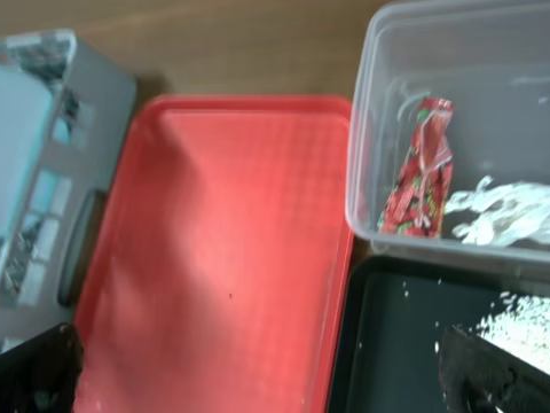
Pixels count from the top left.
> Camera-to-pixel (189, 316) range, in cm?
38.8
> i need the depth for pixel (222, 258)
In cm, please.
39.2
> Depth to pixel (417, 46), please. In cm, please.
31.1
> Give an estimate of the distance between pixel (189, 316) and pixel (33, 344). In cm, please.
32.7
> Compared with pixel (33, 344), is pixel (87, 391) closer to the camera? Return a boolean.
false
